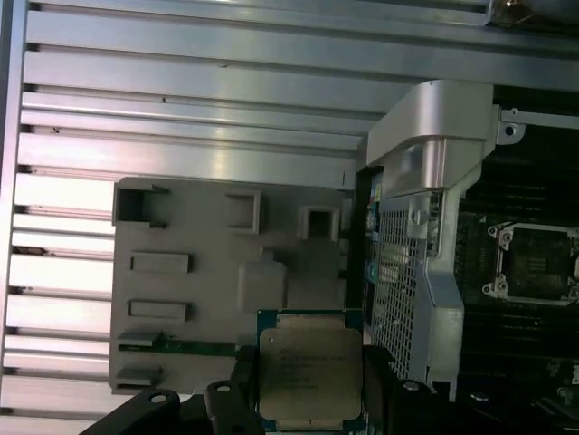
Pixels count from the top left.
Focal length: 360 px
farthest of the spot at pixel (479, 74) and the spot at pixel (278, 368): spot at pixel (479, 74)
Euclidean the spot at pixel (479, 74)–the spot at pixel (332, 231) (cm): 22
the spot at pixel (332, 231) camera range (cm): 31
distance from the spot at pixel (95, 213) to the spot at pixel (66, 401) (cm): 19
depth at the spot at pixel (564, 312) (cm): 34
depth of the spot at pixel (66, 401) (cm): 35
